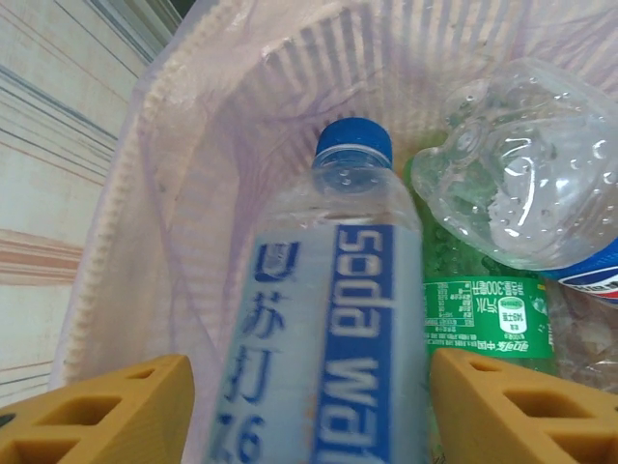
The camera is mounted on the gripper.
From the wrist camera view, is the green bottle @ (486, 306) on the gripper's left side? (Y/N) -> N.
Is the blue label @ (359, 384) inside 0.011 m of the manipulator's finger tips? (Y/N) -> N.
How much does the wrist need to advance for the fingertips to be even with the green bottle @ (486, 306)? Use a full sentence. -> The green bottle @ (486, 306) lies ahead of the gripper tips, along the gripper axis, by 0.049 m.
